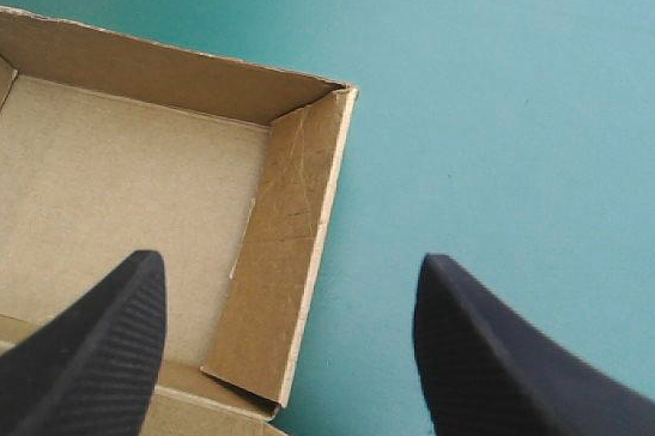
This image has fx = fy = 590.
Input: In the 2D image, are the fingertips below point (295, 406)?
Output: no
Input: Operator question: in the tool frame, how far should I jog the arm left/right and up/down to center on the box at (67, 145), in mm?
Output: left: 168 millimeters / down: 93 millimeters
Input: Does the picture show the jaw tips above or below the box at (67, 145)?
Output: below
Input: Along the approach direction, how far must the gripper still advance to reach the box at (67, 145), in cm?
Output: 32.1 centimeters
